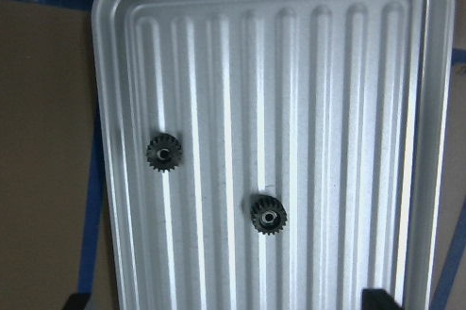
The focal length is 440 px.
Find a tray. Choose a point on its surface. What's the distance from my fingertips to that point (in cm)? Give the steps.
Where the fingertips would meet: pixel (224, 301), depth ≈ 16.0 cm
Tray: pixel (113, 30), depth ≈ 25.3 cm
Ahead = object depth - fingertip depth = 25.3 - 16.0 = 9.3 cm
Right of the fingertips ≈ -5.7 cm
Down from the fingertips ≈ -12.3 cm
Total distance = √(ahead² + right² + down²) = √(9.3² + (-5.7)² + (-12.3)²) = 16.4 cm
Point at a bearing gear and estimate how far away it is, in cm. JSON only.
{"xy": [266, 215], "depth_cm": 27.3}
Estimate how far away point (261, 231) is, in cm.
26.9
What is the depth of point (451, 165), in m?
0.272
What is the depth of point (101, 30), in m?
0.246
